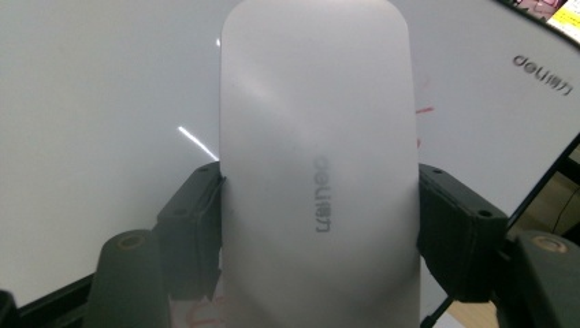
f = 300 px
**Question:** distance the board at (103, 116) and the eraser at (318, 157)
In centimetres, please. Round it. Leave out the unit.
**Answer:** 15

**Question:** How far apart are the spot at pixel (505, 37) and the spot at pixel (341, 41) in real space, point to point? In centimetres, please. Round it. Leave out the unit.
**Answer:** 12

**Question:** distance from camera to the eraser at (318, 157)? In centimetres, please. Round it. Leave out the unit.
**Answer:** 9

